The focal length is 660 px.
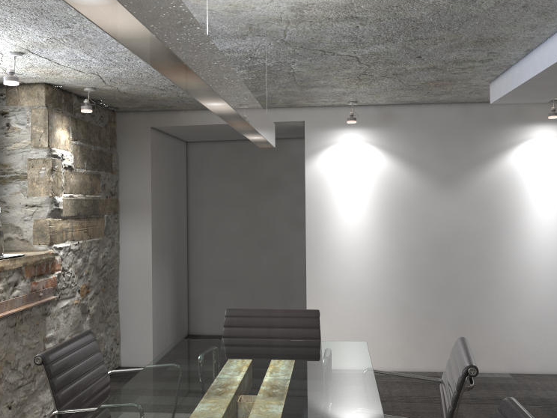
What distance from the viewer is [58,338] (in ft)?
14.0

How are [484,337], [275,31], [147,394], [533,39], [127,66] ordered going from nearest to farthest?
[147,394]
[275,31]
[533,39]
[127,66]
[484,337]

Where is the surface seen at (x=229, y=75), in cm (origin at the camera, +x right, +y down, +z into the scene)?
(-13, -36, 178)

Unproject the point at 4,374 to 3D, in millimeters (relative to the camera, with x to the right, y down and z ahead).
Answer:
(-1500, 906, 3604)

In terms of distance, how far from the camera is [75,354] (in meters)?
2.55

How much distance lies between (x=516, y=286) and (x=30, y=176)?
3727 millimetres

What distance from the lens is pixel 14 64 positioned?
11.1 ft

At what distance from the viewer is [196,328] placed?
6.91 metres

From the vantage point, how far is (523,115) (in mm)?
5289

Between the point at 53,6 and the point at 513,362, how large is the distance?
436 centimetres

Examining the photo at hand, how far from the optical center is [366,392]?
7.53 feet

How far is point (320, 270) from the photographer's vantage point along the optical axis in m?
5.43

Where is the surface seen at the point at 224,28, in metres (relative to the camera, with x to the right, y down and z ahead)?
(-0.24, -0.81, 2.96)

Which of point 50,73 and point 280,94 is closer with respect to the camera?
point 50,73

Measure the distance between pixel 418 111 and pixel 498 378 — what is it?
2167mm

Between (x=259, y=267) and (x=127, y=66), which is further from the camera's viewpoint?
(x=259, y=267)

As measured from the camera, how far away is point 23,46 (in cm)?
325

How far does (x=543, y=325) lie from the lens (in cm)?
529

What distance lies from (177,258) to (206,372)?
3965 mm

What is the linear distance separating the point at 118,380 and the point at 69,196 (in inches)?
61.8

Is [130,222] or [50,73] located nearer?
[50,73]

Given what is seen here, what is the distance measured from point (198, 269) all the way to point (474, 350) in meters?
2.90

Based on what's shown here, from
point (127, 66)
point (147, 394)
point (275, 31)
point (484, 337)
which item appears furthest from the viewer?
point (484, 337)
